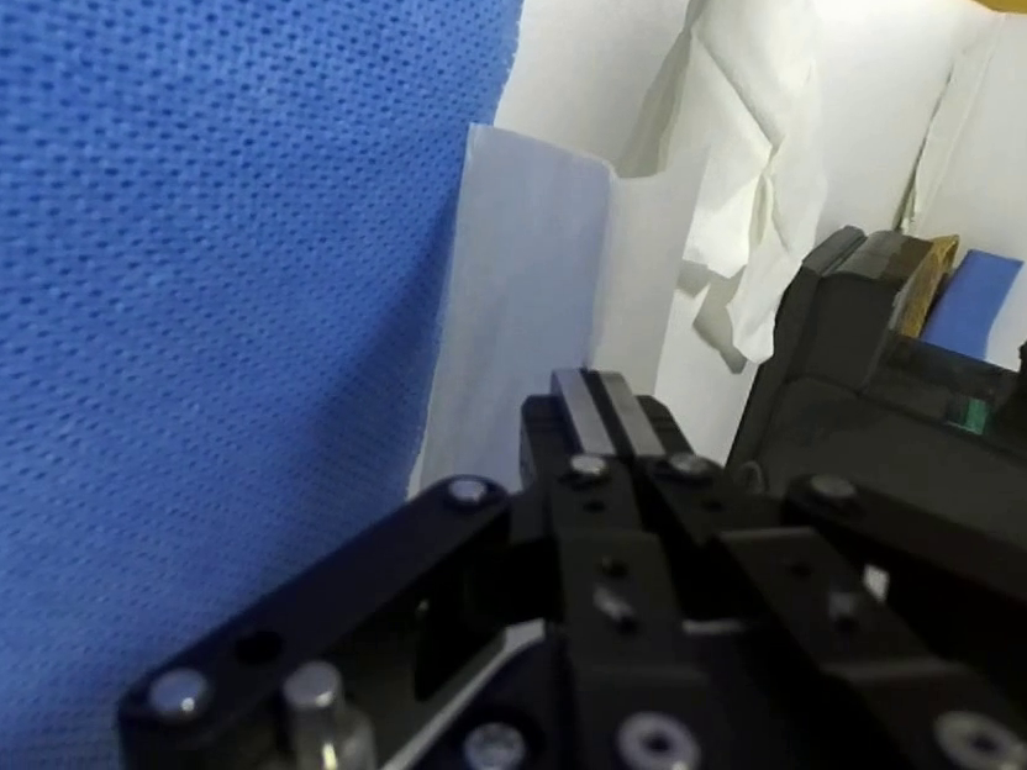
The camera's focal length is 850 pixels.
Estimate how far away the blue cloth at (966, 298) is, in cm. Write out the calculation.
Actual size ≈ 9.7 cm
Edge pixels: (943, 290), (998, 311)
Size in pixels = √((998 − 943)² + (311 − 290)²) = 59 px
Depth = focal length × actual size ÷ size in pixels = 850 × 9.7 ÷ 59 = 139.7 cm
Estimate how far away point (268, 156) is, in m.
0.169
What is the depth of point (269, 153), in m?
0.169
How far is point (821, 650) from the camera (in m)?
0.082
